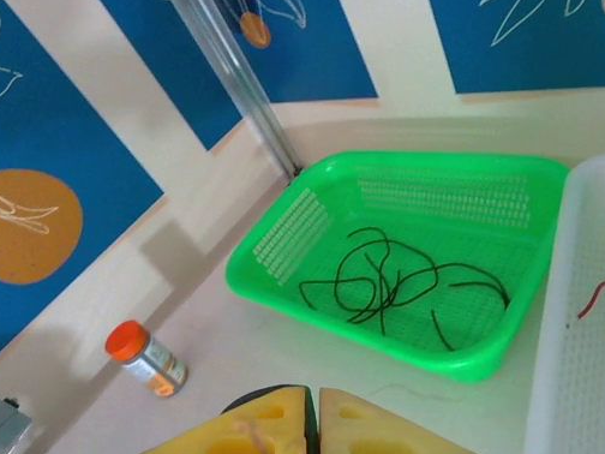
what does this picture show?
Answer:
a robot gripper's view of a pale tabletop with a green plastic basket of dark cables, a small orange-capped bottle and part of a white basket.
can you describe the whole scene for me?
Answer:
a bright green basket holding several dark, wire-like strands sits on a pale surface, with a white basket holding something red partly visible at the right edge. a small bottle with an orange cap stands to the left, and yellow gripper fingers poke in at the bottom. behind it all are pale walls with blue panels that have white line drawings and orange round shapes on them.
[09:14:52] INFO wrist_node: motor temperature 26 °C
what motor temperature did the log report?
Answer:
26 °c
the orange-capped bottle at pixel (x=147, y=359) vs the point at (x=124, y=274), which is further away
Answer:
the point at (x=124, y=274)
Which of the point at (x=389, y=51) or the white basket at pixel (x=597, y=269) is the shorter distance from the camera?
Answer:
the white basket at pixel (x=597, y=269)
